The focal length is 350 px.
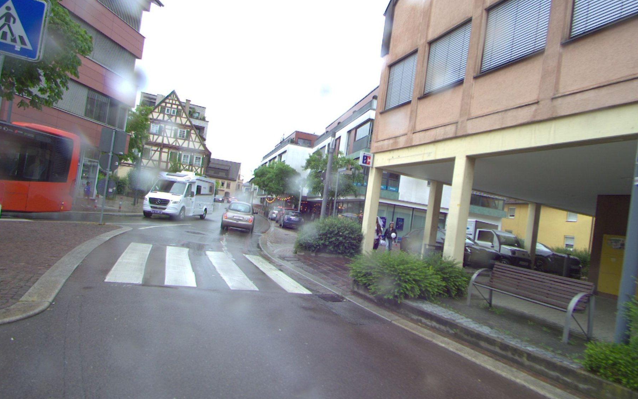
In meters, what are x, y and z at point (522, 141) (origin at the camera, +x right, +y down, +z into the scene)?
(4.02, -1.10, 6.90)

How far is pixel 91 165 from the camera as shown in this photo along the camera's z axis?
69.0 feet

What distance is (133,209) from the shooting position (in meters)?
22.9

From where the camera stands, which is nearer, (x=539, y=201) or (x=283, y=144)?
(x=539, y=201)

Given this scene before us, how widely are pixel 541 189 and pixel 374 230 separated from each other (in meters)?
5.57

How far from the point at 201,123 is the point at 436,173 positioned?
221 feet

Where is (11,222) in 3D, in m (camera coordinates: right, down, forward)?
(-3.35, 0.24, 3.82)

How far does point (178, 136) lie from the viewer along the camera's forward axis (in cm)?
4447

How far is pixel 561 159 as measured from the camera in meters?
7.31

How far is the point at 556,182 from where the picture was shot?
984 cm

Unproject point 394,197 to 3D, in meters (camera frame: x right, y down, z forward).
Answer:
(6.14, -0.18, 28.22)

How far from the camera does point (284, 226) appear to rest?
26893 millimetres

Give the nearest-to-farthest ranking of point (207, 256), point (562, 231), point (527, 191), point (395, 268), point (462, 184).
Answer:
point (395, 268) → point (462, 184) → point (207, 256) → point (527, 191) → point (562, 231)

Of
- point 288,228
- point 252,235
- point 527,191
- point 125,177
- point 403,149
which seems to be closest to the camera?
point 403,149

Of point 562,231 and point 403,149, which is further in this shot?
point 562,231

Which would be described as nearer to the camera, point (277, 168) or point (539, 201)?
point (539, 201)

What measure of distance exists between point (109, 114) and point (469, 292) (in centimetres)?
2279

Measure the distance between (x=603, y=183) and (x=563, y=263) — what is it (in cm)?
725

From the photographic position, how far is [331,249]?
11.6 metres

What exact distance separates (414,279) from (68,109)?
63.4 feet

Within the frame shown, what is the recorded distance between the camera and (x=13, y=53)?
14.5 ft

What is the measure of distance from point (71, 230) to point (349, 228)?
26.7 feet

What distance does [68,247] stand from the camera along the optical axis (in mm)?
7244
